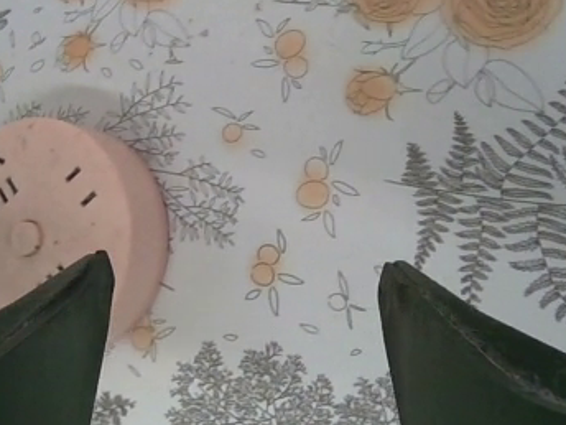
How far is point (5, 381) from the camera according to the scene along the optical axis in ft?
0.283

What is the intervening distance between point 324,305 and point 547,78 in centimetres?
11.3

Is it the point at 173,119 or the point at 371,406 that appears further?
the point at 173,119

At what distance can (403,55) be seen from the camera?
24.2 cm

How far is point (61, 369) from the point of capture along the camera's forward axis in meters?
0.111

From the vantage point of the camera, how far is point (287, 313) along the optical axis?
0.252 metres

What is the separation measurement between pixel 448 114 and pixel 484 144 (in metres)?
0.017

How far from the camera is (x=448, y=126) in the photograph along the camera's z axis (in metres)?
0.236

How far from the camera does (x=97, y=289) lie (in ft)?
0.446

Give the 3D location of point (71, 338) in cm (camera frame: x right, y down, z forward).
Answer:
(-3.9, 2.3, 11.7)

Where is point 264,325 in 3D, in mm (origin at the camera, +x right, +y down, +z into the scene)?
(-8, 44, 255)

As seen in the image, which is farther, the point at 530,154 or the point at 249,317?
the point at 249,317

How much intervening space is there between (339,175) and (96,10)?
139 mm

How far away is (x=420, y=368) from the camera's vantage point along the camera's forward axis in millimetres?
117

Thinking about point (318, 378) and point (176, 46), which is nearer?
point (318, 378)

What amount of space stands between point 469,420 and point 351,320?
15.2cm

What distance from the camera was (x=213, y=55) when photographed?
0.882ft

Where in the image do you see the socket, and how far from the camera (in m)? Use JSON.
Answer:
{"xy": [43, 231], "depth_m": 0.258}
